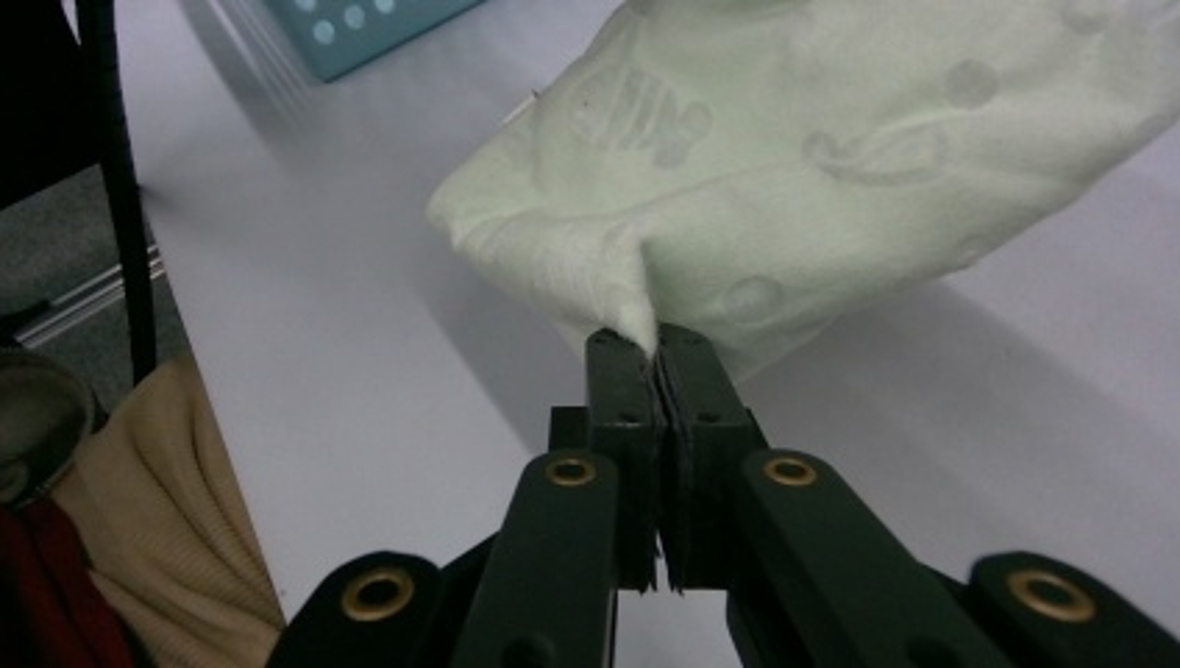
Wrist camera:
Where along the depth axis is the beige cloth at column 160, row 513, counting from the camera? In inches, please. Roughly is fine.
Around 10 in

